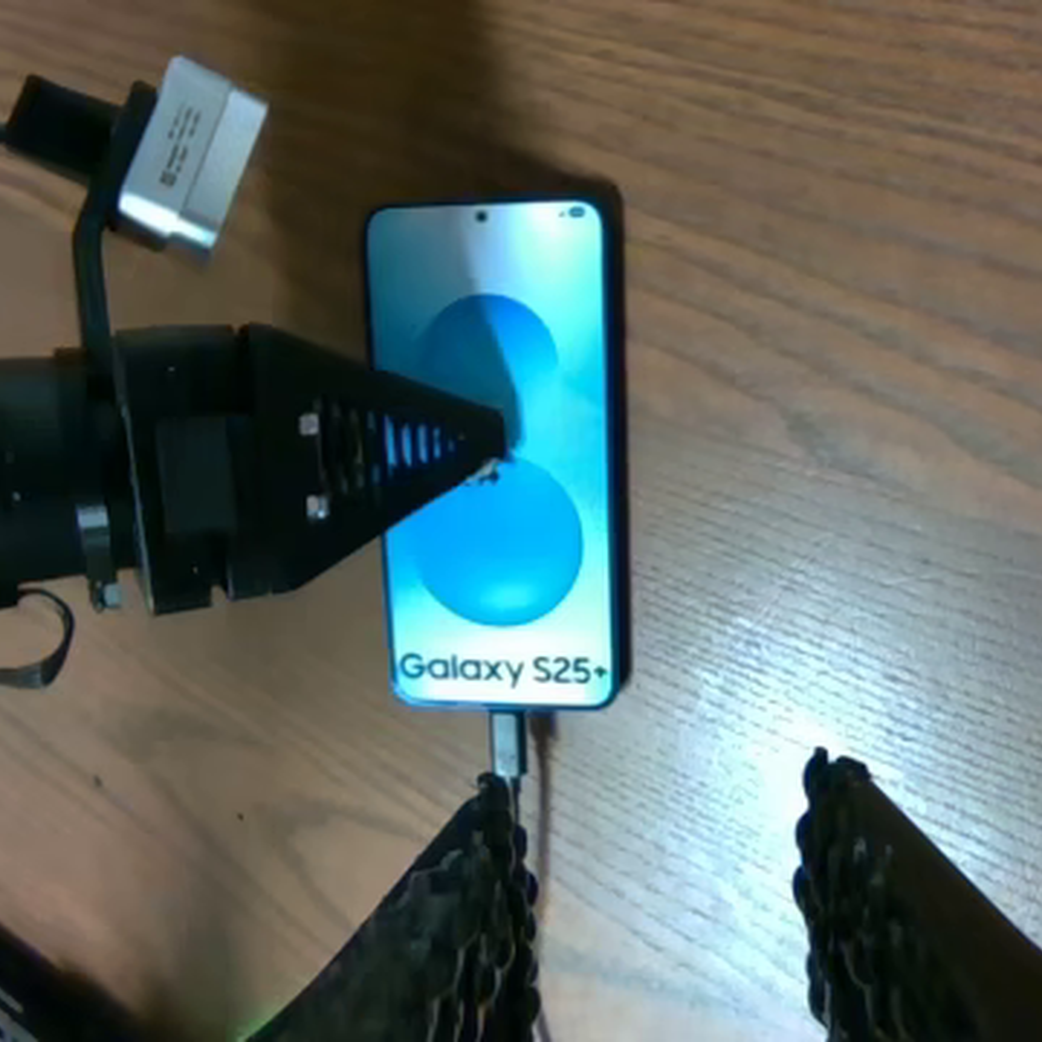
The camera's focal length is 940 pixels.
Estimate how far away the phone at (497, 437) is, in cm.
29.2
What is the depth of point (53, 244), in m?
0.388
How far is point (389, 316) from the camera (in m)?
0.285
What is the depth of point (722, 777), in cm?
29.2
